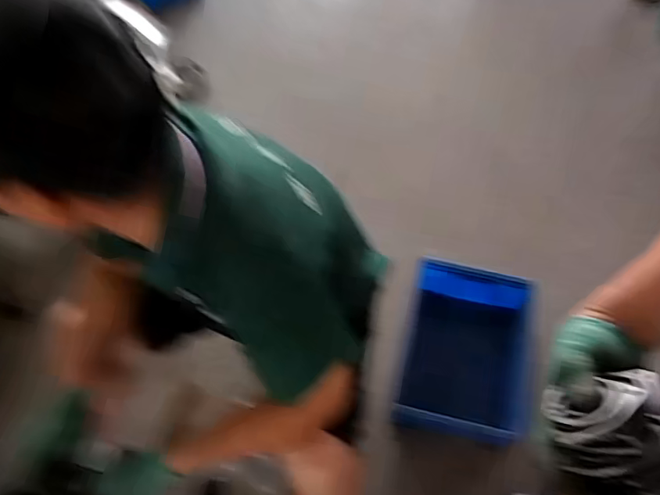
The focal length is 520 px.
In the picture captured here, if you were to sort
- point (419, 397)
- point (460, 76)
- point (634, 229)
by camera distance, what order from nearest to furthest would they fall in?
point (419, 397) < point (634, 229) < point (460, 76)

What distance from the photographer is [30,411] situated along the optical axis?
4.223 feet

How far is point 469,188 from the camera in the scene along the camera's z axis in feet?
6.335

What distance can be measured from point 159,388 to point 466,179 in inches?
50.62

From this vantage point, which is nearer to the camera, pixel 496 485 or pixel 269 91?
pixel 496 485

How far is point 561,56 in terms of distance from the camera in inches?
75.69

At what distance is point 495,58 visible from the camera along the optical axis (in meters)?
1.957

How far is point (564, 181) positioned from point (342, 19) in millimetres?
1028

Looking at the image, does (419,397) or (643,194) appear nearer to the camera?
(419,397)

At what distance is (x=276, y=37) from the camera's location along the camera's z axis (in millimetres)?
1847

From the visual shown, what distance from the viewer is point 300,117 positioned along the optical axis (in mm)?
1903

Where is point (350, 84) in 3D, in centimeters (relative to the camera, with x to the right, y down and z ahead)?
(7.8, -59.3, 188.7)

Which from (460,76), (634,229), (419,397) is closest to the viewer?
(419,397)

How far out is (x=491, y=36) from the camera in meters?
1.975

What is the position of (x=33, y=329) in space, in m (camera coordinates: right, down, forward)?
(-0.749, 0.208, 1.372)

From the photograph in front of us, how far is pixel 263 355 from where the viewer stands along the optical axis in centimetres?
71.7

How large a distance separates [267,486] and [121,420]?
0.363 meters

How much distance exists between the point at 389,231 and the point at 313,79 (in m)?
0.619

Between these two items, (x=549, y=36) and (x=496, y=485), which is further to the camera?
(x=549, y=36)

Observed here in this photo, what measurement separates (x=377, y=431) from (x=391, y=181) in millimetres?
1079

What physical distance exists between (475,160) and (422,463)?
1.192 metres

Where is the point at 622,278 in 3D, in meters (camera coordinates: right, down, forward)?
(0.258, 0.027, 0.441)

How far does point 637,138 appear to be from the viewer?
179.6 cm
